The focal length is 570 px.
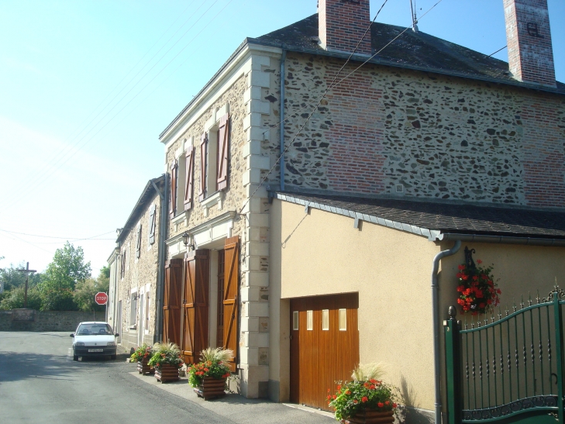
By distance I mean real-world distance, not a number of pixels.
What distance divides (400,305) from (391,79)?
600 cm

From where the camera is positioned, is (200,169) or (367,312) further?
(200,169)

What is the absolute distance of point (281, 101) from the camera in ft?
35.3

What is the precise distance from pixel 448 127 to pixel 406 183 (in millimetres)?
1529

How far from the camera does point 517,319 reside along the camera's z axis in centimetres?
644

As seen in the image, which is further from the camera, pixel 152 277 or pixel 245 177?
pixel 152 277

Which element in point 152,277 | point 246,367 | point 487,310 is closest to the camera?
point 487,310

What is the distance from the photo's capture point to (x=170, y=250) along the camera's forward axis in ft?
52.5

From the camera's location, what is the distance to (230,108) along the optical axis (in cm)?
1196

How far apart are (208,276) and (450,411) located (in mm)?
8042

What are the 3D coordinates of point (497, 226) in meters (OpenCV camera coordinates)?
(2.76, 0.19, 7.34)

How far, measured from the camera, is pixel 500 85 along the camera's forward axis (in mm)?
12050

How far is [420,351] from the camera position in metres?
6.44

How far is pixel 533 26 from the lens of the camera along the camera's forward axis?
12.9 meters

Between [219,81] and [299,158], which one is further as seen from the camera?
[219,81]

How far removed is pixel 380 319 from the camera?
7.09 meters

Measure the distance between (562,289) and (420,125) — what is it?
5221 millimetres

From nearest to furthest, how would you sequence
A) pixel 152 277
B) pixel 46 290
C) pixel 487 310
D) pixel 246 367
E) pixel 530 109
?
1. pixel 487 310
2. pixel 246 367
3. pixel 530 109
4. pixel 152 277
5. pixel 46 290

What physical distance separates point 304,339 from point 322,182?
2966 mm

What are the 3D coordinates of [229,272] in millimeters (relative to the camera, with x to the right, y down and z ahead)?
(-1023, 1174, 11124)

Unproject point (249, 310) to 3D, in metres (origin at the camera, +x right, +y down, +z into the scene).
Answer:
(-0.59, 1.75, 10.21)

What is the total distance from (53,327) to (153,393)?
3560 cm

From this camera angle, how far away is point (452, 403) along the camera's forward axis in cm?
598
